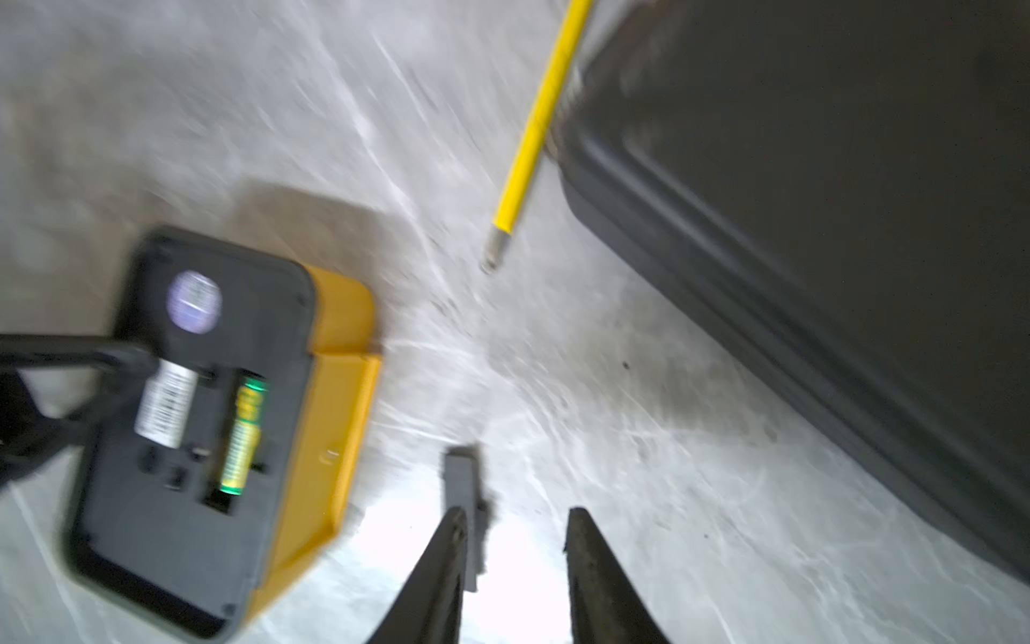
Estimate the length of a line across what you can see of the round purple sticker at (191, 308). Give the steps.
Physical size ≈ 2.3 cm
Edge pixels: (182, 328), (206, 277)
Size in the image = √((206 − 182)² + (328 − 277)²) = 56 px
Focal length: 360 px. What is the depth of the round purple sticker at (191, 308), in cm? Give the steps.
Depth = focal length × physical size ÷ size in the image = 360 × 2.3 ÷ 56 = 14.8 cm
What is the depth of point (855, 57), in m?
0.089
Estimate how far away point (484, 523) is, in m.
0.164
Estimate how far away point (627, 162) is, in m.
0.099
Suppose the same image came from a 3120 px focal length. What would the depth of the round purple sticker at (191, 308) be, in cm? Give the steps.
Depth = focal length × physical size ÷ size in the image = 3120 × 2.3 ÷ 56 = 128.1 cm
